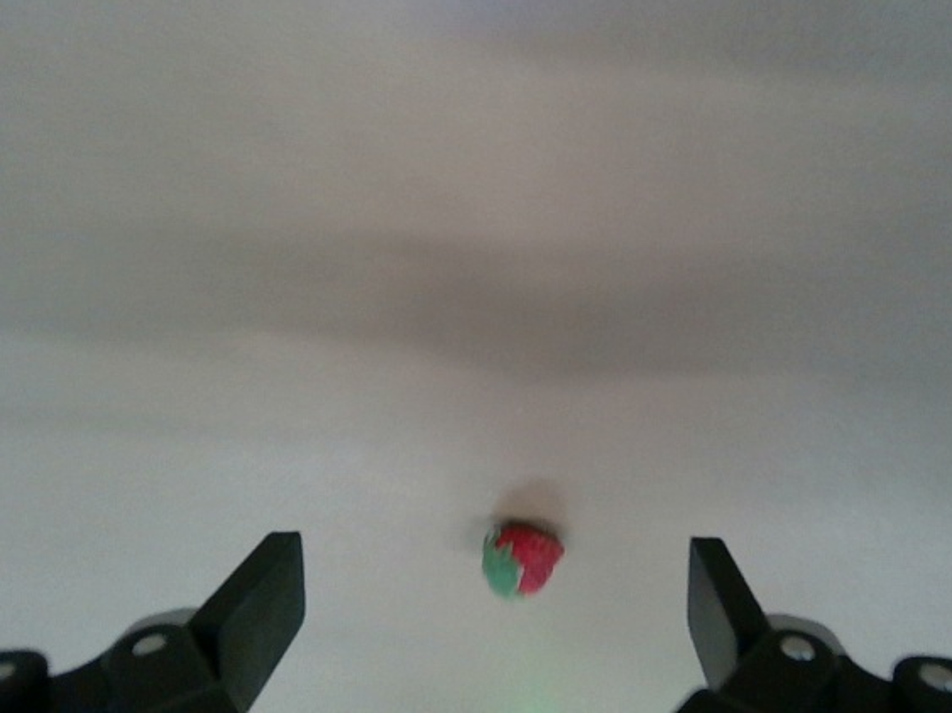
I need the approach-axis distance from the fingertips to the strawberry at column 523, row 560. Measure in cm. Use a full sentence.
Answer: Looking down the gripper's axis, the fingertips are behind the strawberry at column 523, row 560 by 11.0 centimetres.
